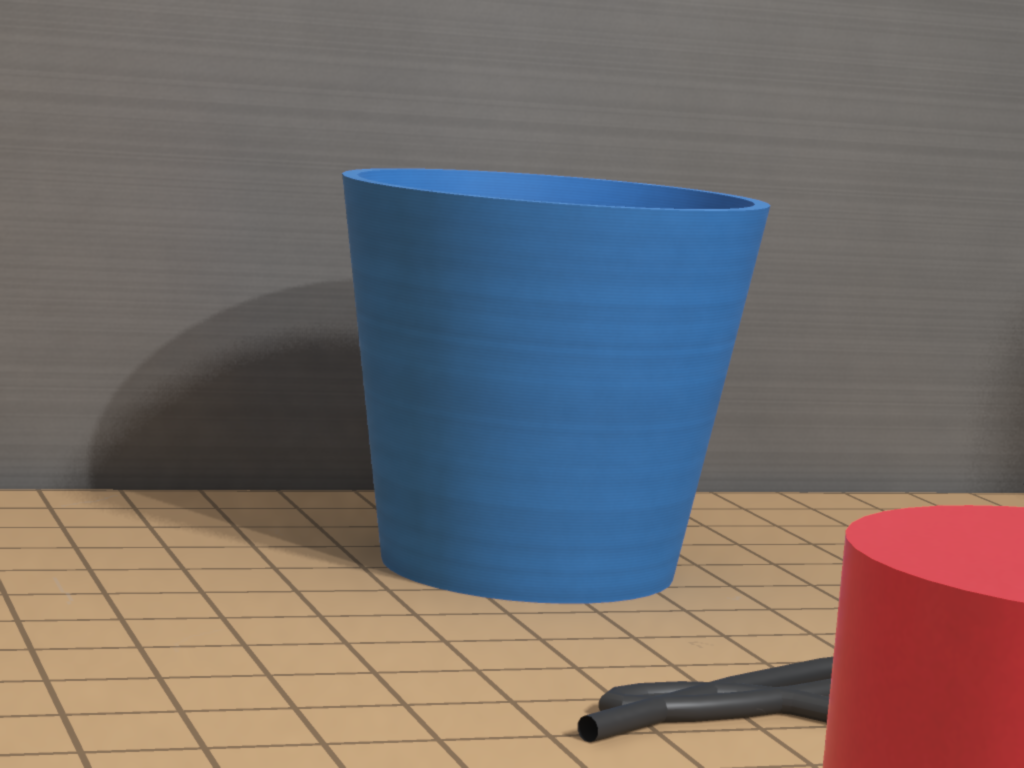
Give me the depth of the cup near x=542, y=372. Give it in cm.
43
which one closer to camera, point x=972, y=754 or point x=439, y=519?
point x=972, y=754
What distance is point x=932, y=758 from the camera at in cm?
22
